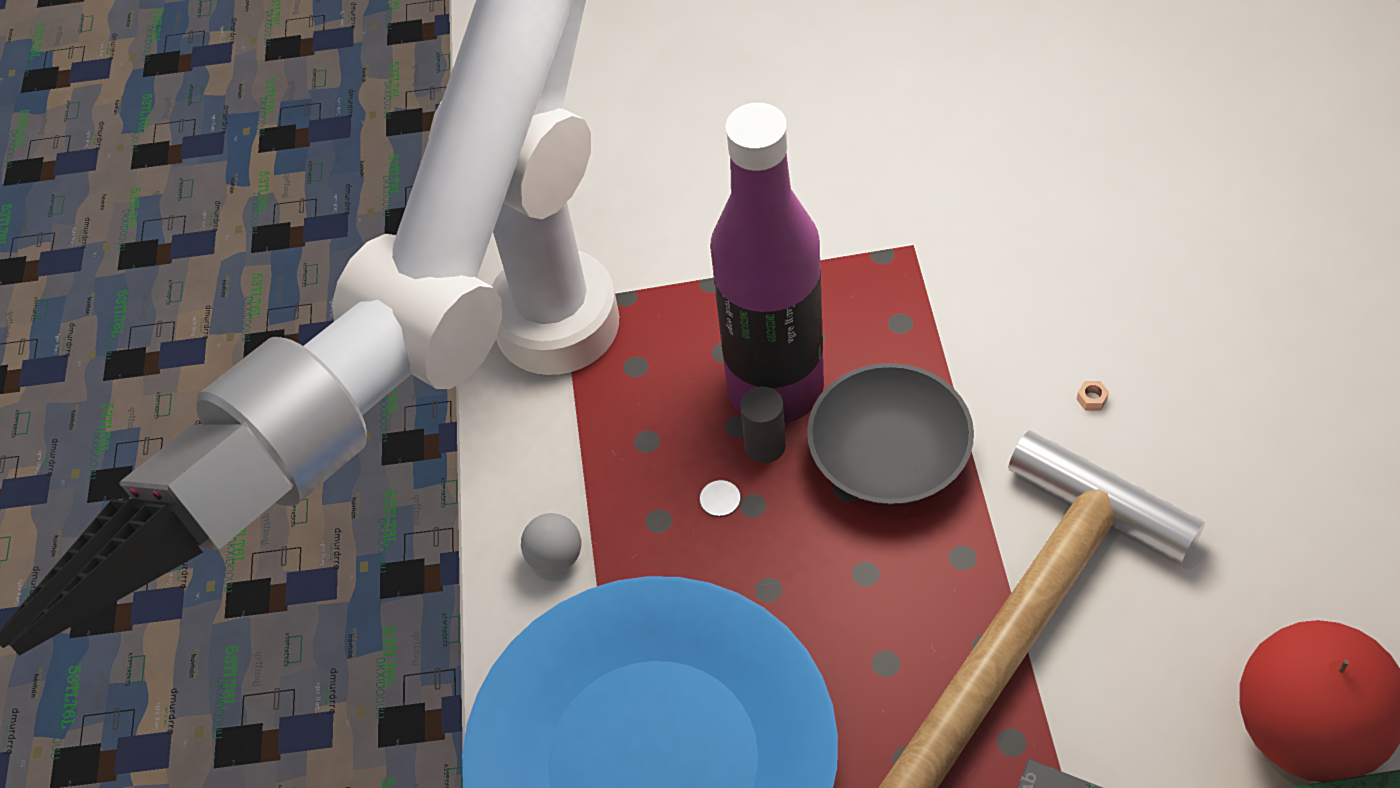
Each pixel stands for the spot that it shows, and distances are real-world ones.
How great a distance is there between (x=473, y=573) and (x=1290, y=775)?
46.0 centimetres

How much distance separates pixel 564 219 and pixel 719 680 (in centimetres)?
27.7

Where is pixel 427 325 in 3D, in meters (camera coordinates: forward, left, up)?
(0.826, 0.139, 0.035)

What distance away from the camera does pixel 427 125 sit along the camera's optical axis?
7.736 feet

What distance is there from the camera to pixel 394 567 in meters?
1.956

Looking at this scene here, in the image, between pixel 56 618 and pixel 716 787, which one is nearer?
pixel 56 618

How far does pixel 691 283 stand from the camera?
1.048 metres

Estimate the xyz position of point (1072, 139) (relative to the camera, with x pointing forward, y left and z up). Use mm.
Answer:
(1092, -251, 171)

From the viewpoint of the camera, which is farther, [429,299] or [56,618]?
[429,299]

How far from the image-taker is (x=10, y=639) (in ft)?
2.470

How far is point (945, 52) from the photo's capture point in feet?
3.760

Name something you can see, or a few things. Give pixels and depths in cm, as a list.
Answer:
- hammer (1039, 593): 87.9 cm
- coin (720, 498): 95.5 cm

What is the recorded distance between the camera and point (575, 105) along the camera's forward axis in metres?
1.146

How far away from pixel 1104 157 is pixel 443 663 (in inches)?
42.80

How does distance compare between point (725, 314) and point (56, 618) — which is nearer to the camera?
point (56, 618)

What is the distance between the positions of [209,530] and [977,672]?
0.398 m

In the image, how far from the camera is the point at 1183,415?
3.169ft

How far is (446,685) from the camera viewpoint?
73.42 inches
